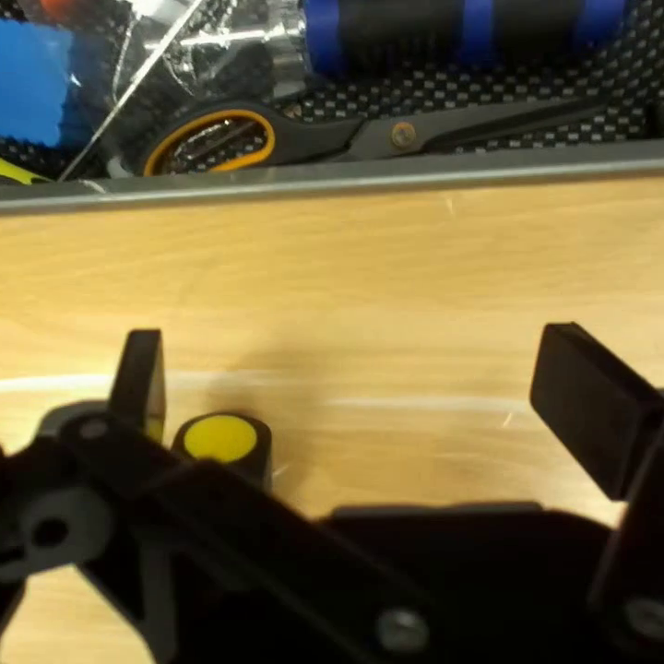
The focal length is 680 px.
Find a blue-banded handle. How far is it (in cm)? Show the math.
Position in the image: (369, 35)
Endpoints: (306, 38), (609, 38)
Size in the image = 609 − 306 = 303 px
Real size ≈ 10.4 cm
Distance from the camera = focal length × real size / size in the image = 680 × 10.4 / 303 = 23.3 cm
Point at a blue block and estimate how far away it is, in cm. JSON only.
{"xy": [8, 61], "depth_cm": 22.7}
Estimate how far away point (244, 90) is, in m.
0.250
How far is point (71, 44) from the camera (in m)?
0.228
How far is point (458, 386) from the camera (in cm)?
20.7
